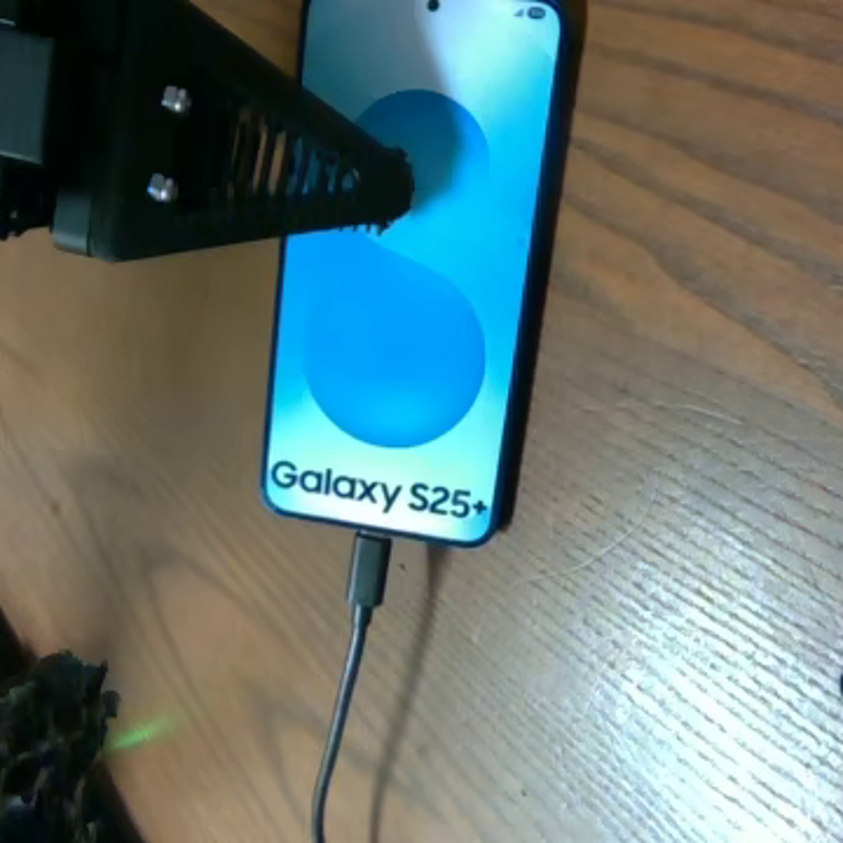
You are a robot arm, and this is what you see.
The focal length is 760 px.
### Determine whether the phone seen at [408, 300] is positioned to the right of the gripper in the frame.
No.

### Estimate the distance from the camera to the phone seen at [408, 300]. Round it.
Close to 23 cm.

